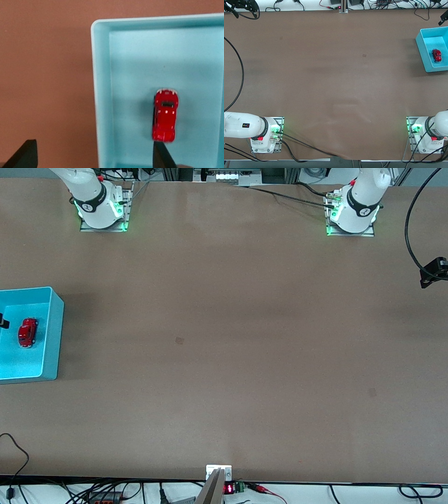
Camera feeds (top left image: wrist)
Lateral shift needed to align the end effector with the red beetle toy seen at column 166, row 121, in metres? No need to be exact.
Probably 0.12 m to the right.
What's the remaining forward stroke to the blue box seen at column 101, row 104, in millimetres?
Estimated 179 mm.
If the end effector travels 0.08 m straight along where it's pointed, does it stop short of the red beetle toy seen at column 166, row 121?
Yes.
